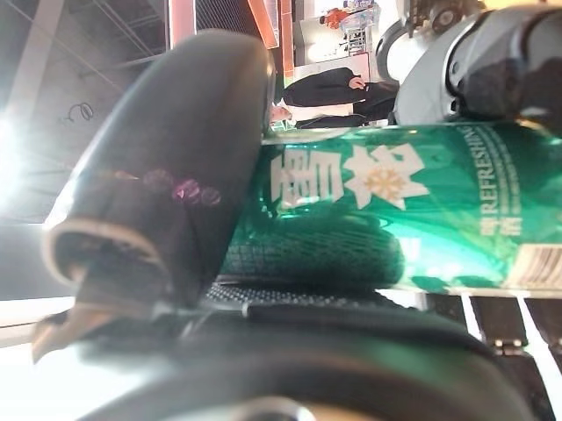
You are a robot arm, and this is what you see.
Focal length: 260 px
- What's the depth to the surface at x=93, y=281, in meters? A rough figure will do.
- About 0.05m
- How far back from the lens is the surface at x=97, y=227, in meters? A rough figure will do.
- About 0.05m
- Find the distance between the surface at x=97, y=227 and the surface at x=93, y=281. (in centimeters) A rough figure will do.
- About 1cm
